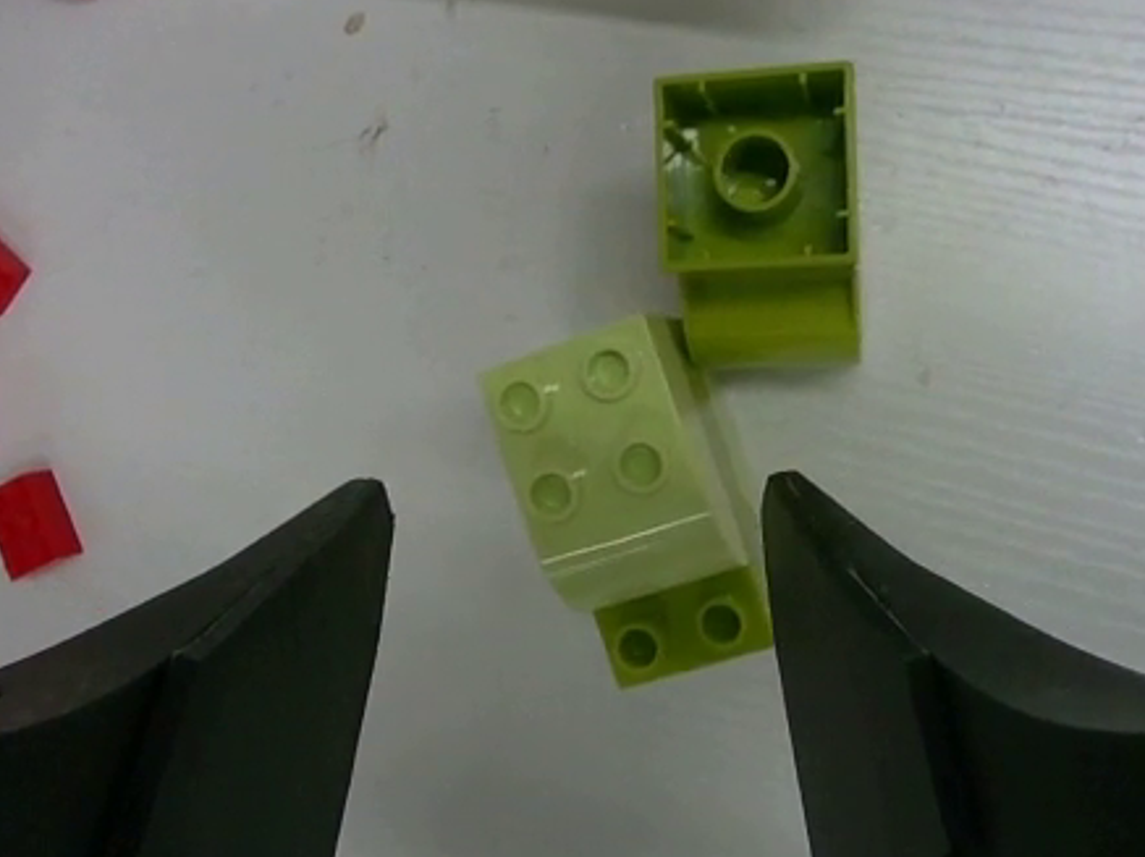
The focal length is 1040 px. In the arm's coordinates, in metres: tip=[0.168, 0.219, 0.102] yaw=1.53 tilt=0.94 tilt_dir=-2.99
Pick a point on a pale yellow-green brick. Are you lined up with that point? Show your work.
Pale yellow-green brick: pixel (611, 457)
Going straight down, the gripper lands at: (614, 485)
Offset right in the picture ≈ 0.000 m
Offset up in the picture ≈ 0.005 m
Picture right, in the arm's axes = (cos(yaw), sin(yaw)) = (cos(1.53), sin(1.53)) = (0.041, 0.999)
Picture up, in the arm's axes = (-sin(yaw), cos(yaw)) = (-0.999, 0.041)
Move = offset right · picture right + offset up · picture up = 0.000 · (0.041, 0.999) + 0.005 · (-0.999, 0.041) = (-0.005, 0.000) m
New position = tip + move = (0.168, 0.219) + (-0.005, 0.000) = (0.163, 0.219) m
Distance to move = √((-0.005)² + 0.000²) = 0.005 m
Lined up (within 0.02 m)? 0.005 < 0.02, so yes
